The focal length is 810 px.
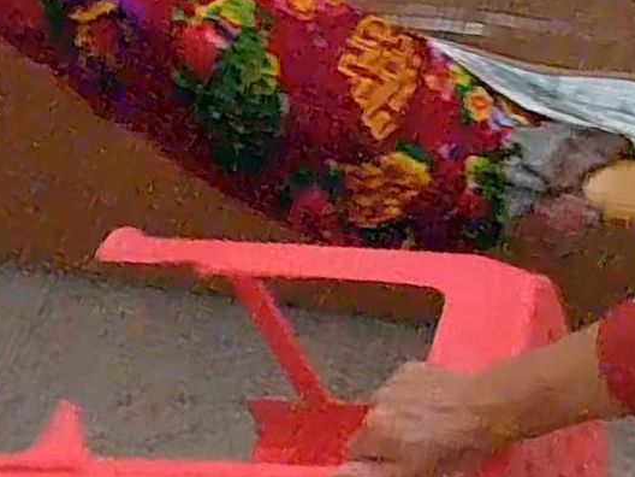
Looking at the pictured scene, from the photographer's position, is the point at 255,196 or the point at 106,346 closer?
the point at 255,196

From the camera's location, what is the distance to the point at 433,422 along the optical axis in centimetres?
52.8

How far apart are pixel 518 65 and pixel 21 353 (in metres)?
1.044

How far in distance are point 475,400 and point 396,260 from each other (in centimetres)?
22.7

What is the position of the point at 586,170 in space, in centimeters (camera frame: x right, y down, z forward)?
(38.2, -9.6, 113.1)

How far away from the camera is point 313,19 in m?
1.111

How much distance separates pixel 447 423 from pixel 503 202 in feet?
2.119

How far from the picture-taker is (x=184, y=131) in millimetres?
1124

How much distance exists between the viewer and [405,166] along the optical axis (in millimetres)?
1124

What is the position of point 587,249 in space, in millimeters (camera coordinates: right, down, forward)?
(377, 16, 1122)

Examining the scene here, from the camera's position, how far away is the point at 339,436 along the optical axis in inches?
40.30

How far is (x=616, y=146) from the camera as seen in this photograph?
1.153 m

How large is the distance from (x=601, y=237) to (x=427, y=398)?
2.188 ft

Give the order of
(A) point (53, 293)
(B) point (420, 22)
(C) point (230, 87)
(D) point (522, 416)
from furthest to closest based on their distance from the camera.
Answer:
(A) point (53, 293), (B) point (420, 22), (C) point (230, 87), (D) point (522, 416)

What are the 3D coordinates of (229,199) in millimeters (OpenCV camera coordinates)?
(-126, -57, 1172)

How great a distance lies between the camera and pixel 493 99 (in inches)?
47.47

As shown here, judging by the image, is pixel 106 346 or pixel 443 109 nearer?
pixel 443 109

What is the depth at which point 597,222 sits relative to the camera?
3.632ft

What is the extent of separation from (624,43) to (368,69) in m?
0.488

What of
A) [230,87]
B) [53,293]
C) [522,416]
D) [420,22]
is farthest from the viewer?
[53,293]

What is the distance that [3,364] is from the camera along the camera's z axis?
1569mm

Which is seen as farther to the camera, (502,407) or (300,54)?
(300,54)

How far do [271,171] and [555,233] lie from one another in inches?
16.03
